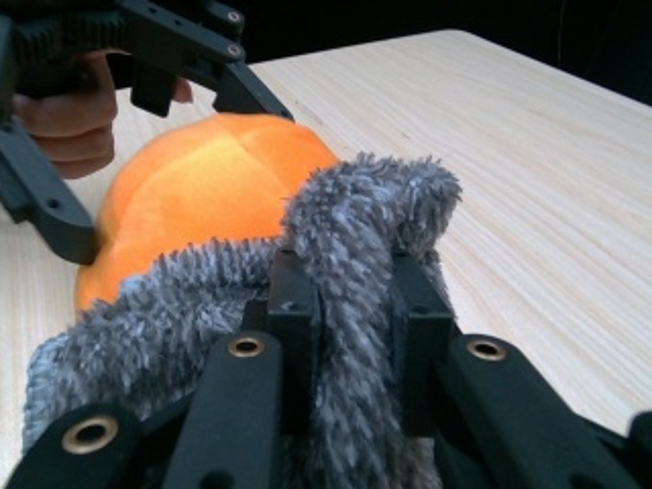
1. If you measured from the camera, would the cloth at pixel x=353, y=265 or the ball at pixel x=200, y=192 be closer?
The cloth.
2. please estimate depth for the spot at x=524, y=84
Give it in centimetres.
50.1 cm.
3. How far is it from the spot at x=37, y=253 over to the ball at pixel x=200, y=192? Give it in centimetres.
21.2 cm.
